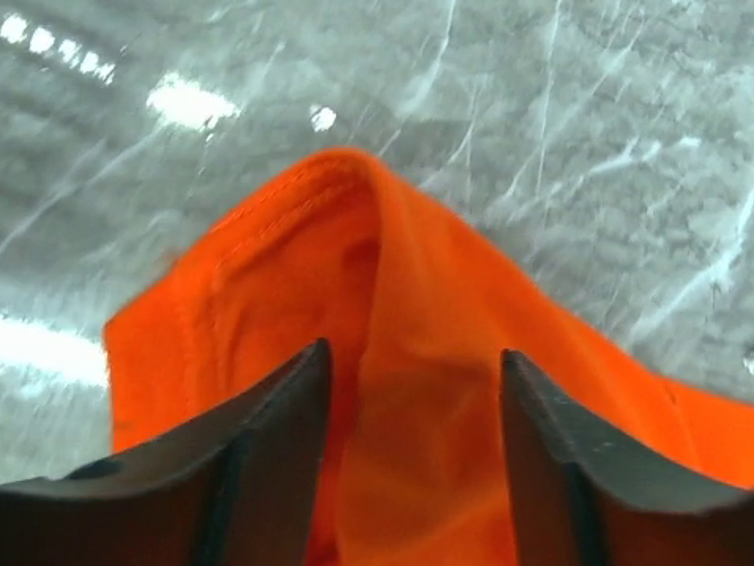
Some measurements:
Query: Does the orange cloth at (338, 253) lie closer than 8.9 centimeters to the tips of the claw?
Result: Yes.
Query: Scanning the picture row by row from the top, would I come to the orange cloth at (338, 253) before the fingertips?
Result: Yes.
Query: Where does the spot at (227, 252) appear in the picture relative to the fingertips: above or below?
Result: Above.
